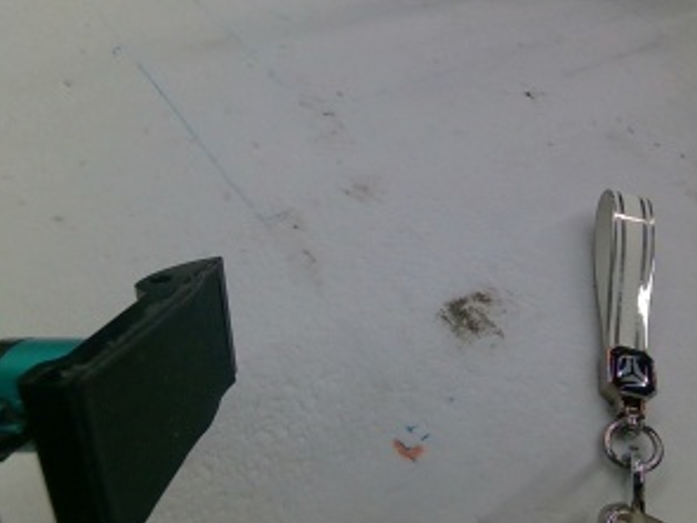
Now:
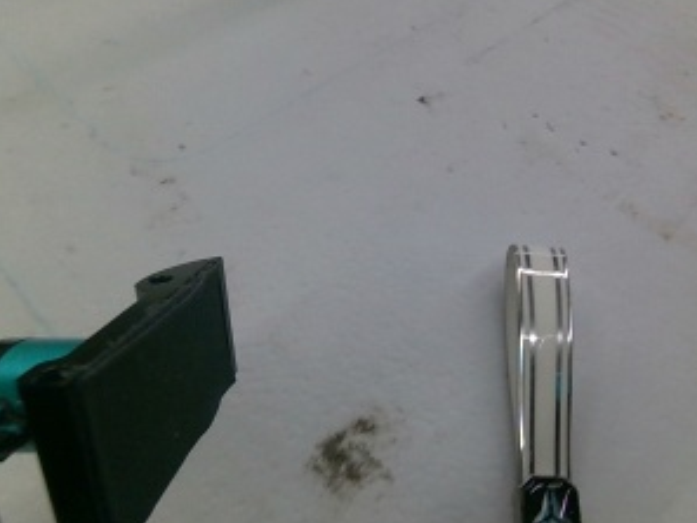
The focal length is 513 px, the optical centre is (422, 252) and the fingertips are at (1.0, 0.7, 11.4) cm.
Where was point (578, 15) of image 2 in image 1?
[655, 58]
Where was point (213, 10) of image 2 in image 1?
[362, 8]
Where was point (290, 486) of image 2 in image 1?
[424, 326]
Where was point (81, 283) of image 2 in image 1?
[264, 169]
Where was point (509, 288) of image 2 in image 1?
[600, 228]
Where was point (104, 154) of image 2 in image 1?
[280, 88]
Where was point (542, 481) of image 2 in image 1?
[625, 351]
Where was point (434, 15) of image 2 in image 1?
[537, 39]
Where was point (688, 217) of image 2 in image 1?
out of view
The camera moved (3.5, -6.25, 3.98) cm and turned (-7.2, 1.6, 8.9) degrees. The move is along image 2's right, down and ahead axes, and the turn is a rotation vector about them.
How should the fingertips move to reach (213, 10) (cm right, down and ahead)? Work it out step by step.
Same point in image 1: (362, 8)
Lens distortion: small
With the camera's turn undone = (362, 8) rotated by (7.2, -1.6, -8.9) degrees = (297, -63)
Shift in x = 297 - 213 = 84 px
Pixels from centre = 297 - 422 = -125 px
Depth = (focal length · move right - pixels from centre · move ahead) / shift = (513 · 3.5 - (-125) · 3.98) / 84 = (1795.5 - (-497.5)) / 84 = 2293 / 84 = 27.3 cm
Right of the camera ≈ -11.3 cm
Down from the camera ≈ -13.0 cm
Offset = (right, down, depth) - fingertips = (-11.3, -13.0, 27.3) - (1.0, 0.7, 11.4) = (-12.3, -13.7, 15.9) cm
Would the fingertips close on that exact spot? no
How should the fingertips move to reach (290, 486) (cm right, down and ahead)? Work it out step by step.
Same point in image 1: (424, 326)
Lens distortion: small
With the camera's turn undone = (424, 326) rotated by (7.2, -1.6, -8.9) degrees = (416, 261)
Shift in y = 261 - 486 = -225 px
Pixels from centre = 261 - 252 = 9 px
Depth = (focal length · move down - pixels from centre · move ahead) / shift = (513 · (-6.25) - 9 · 3.98) / (-225) = (-3206.25 - 35.82) / (-225) = -3242.07 / (-225) = 14.4 cm
Right of the camera = (x - centre x) · depth / focal length = (290 - 422) · 14.4 / 513 = -3.7 cm
Down from the camera = (y - centre y) · depth / focal length = (486 - 252) · 14.4 / 513 = 6.6 cm
Offset = (right, down, depth) - fingertips = (-3.7, 6.6, 14.4) - (1.0, 0.7, 11.4) = (-4.7, 5.9, 3.0) cm
Would the fingertips close on that exact spot? no
